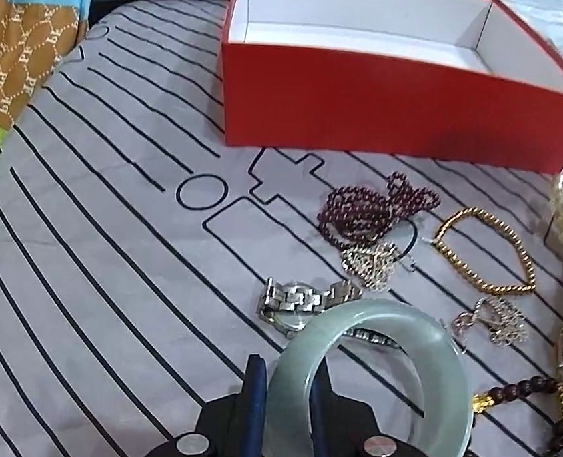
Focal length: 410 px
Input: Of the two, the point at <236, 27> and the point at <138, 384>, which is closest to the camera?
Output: point at <138, 384>
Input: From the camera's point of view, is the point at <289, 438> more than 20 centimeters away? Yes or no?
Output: no
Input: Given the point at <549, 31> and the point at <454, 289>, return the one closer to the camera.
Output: point at <454, 289>
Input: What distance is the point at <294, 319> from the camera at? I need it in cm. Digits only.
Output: 17
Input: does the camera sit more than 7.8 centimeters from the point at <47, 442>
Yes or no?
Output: yes
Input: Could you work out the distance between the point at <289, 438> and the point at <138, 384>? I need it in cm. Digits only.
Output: 7
